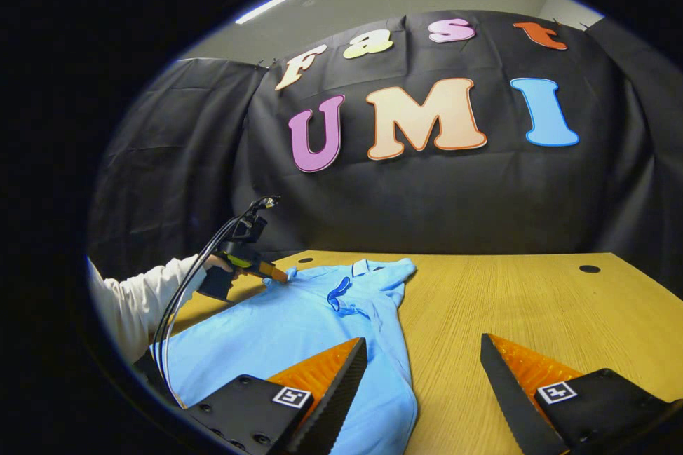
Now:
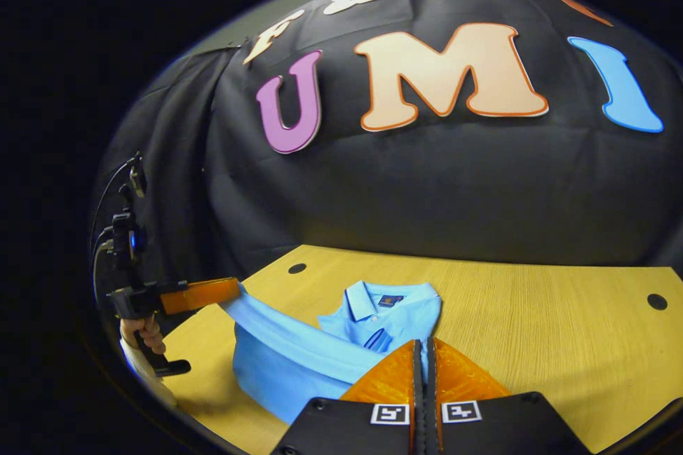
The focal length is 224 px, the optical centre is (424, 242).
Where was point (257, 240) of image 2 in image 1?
[269, 244]
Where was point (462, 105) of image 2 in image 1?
[431, 143]
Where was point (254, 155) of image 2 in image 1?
[280, 171]
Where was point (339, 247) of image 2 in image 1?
[340, 247]
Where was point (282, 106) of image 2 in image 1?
[310, 135]
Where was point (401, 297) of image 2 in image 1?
[384, 268]
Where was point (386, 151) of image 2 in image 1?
[382, 173]
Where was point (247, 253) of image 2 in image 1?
[258, 252]
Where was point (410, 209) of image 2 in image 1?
[395, 214]
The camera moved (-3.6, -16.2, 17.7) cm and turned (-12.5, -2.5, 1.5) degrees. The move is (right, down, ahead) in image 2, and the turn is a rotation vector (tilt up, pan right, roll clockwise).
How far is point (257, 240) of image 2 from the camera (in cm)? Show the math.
In image 1: (269, 244)
Lens distortion: too large to triangulate
Depth by eye ~ 65.4 cm
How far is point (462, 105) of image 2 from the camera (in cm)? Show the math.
In image 1: (431, 143)
Lens distortion: too large to triangulate
Depth by eye ~ 32.9 cm
